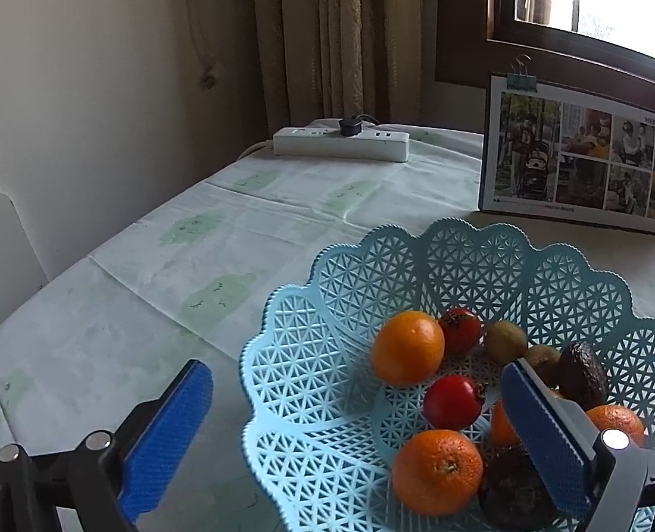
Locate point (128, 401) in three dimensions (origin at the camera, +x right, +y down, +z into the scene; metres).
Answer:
(-0.123, 0.082, 0.190)

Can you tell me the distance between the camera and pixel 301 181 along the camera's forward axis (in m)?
0.415

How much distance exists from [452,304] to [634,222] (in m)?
0.287

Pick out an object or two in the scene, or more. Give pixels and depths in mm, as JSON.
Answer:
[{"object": "white power strip", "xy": [343, 143], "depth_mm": 465}, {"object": "large orange", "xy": [408, 349], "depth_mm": 175}, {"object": "dark avocado", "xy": [515, 491], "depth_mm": 112}, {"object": "basket", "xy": [310, 325], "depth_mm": 191}, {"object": "clipped photo calendar", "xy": [590, 164], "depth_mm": 300}, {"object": "red tomato", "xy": [453, 400], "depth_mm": 154}]

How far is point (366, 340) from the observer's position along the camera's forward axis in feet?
0.681

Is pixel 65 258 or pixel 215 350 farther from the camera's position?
pixel 65 258

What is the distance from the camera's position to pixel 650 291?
232mm

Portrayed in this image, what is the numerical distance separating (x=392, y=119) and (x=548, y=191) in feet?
1.617

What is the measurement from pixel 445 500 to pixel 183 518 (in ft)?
0.396

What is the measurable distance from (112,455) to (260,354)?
0.313 feet

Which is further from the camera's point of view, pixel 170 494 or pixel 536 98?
pixel 536 98

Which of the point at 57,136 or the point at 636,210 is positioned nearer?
the point at 636,210

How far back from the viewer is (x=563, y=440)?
0.213 feet

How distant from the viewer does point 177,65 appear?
24.29 inches

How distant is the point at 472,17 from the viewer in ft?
2.010

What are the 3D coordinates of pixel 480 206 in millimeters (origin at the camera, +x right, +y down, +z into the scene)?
(156, -61, 347)

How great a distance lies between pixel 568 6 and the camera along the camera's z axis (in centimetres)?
61.2

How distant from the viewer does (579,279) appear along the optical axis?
0.616ft
